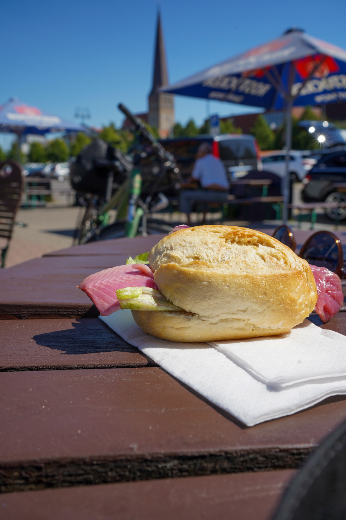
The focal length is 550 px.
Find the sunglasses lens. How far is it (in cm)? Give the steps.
Position in the image: (322, 252)
Endpoints: (309, 240), (338, 264)
Size in pixels = √((338 − 309)² + (264 − 240)²) = 38 px
Actual size ≈ 4.5 cm
Distance = focal length × actual size / size in pixels = 550 × 4.5 / 38 = 65.1 cm
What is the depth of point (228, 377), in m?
0.49
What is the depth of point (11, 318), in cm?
60.4
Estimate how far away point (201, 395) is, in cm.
48.0
